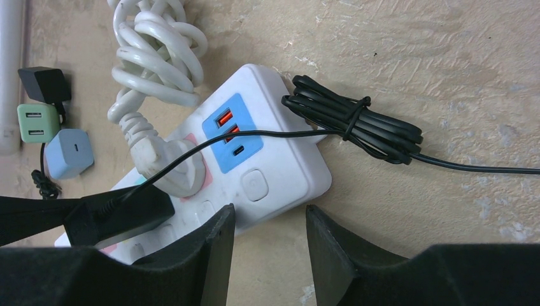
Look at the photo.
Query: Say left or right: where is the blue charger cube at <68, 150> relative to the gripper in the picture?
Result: left
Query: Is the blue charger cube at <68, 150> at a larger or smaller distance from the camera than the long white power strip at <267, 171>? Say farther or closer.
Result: farther
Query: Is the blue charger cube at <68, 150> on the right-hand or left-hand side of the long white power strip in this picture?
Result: left
